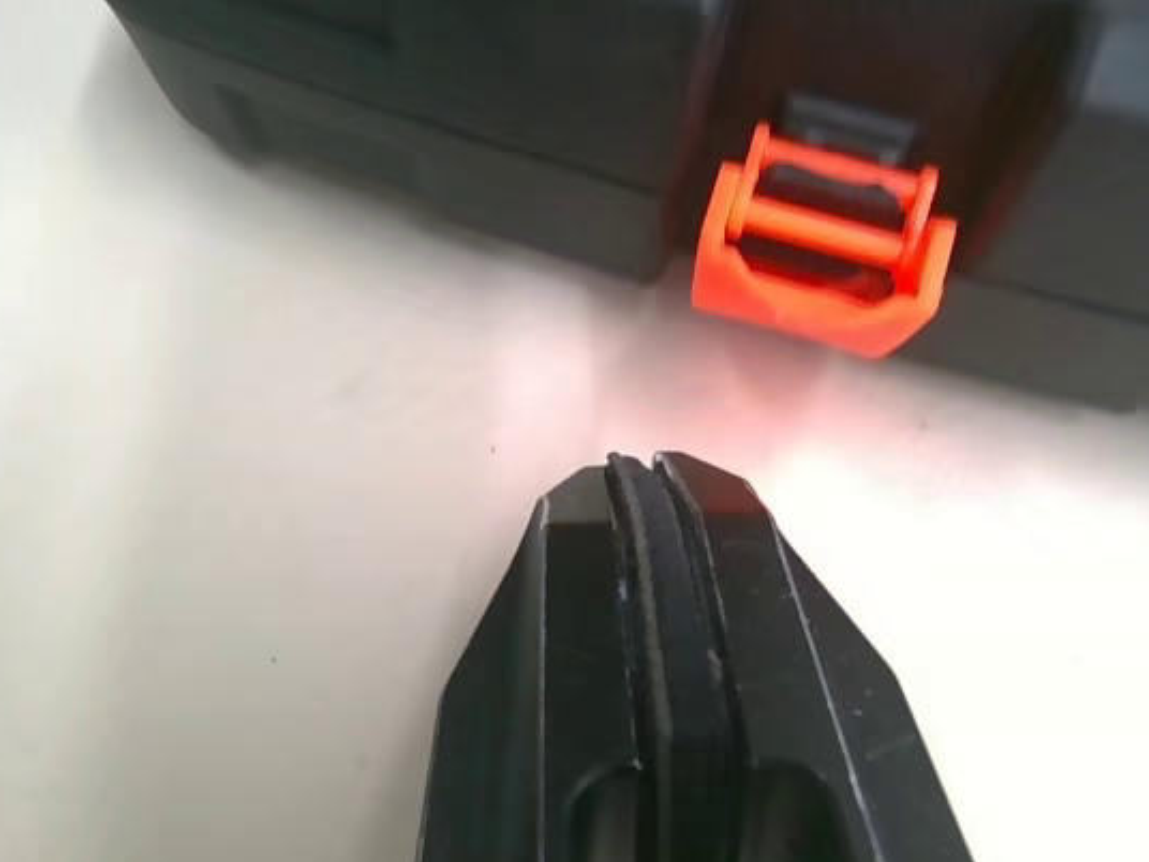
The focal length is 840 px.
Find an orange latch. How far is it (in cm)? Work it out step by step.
Location: (809, 307)
Edge pixels: (708, 213), (945, 274)
Apparent size = √((945 - 708)² + (274 - 213)²) = 245 px
Physical size ≈ 2.6 cm
Distance from the camera = focal length × physical size / apparent size = 840 × 2.6 / 245 = 8.9 cm
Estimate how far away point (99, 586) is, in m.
0.103
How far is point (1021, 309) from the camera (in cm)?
10.0
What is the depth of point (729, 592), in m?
0.065
